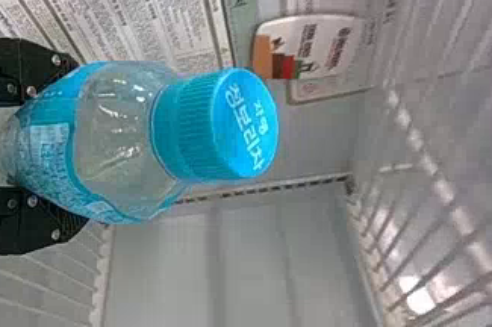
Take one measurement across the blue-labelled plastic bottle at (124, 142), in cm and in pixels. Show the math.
Real span ~ 5.7 cm
Edges: (124, 62), (124, 223)
Apparent span = 223 - 62 = 161 px
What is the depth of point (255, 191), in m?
0.37
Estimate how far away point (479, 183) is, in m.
0.14
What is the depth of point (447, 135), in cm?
16.1
